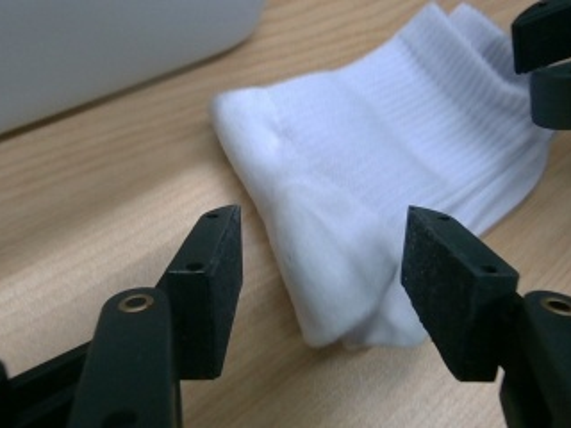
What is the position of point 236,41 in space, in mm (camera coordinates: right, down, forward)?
(-21, -74, 165)

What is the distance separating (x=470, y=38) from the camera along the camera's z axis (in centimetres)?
17.6

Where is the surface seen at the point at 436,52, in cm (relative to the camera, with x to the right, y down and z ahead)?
(7.1, -7.6, 18.0)

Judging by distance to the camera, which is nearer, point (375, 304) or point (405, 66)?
point (375, 304)

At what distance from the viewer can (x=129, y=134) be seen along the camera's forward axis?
0.468 ft

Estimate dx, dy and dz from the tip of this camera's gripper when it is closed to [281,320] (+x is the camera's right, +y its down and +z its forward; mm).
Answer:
(-12, 27, 8)

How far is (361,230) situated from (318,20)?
13.4cm

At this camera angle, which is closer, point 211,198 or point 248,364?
point 248,364

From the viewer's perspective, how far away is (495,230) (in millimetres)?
154

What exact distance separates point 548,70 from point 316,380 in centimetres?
13.1

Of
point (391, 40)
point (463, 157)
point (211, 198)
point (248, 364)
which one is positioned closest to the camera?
point (248, 364)

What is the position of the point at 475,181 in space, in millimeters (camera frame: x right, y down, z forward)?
(78, -14, 157)

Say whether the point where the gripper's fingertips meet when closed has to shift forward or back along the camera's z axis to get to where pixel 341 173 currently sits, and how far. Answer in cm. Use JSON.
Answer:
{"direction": "forward", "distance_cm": 2.4}

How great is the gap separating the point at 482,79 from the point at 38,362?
0.639 feet

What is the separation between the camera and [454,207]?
146 mm

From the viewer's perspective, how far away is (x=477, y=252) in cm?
7.4

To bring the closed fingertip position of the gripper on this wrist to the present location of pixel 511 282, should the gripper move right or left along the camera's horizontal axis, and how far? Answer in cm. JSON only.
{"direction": "right", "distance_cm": 2.9}

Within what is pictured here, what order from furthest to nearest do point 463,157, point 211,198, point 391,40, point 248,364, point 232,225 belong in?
point 391,40
point 463,157
point 211,198
point 248,364
point 232,225

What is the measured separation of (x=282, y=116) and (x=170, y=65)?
51mm

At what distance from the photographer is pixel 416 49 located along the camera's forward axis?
18.5 centimetres

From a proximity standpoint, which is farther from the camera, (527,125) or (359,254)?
(527,125)

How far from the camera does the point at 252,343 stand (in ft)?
0.38

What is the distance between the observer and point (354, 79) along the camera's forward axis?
173 mm

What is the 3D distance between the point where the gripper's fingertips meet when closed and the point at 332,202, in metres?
0.01

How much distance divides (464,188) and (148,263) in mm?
122

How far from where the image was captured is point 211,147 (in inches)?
5.79

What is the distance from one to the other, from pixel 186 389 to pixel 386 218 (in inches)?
3.19
